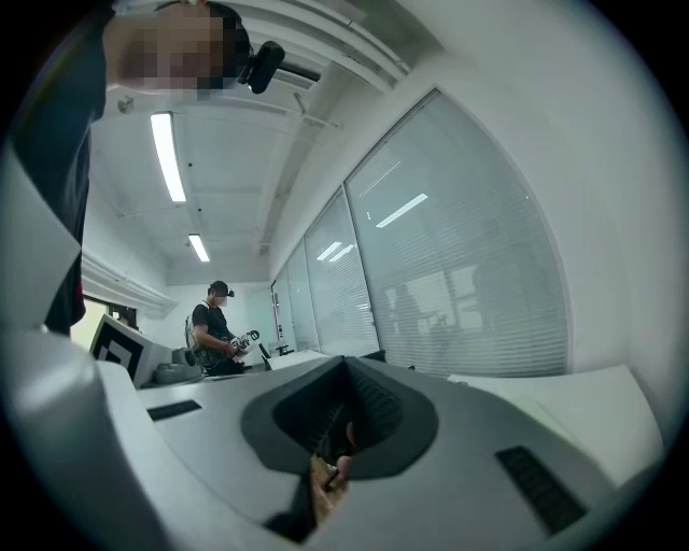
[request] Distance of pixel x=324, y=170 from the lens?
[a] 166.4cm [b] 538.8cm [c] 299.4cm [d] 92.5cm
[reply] a
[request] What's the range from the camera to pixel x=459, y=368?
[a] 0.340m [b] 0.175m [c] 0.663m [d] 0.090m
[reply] c
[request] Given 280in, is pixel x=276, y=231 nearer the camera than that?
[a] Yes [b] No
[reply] a
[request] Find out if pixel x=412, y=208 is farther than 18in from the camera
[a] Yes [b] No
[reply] a
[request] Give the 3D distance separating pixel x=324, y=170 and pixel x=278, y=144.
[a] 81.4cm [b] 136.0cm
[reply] a
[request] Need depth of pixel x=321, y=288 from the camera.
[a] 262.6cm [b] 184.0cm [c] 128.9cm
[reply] b
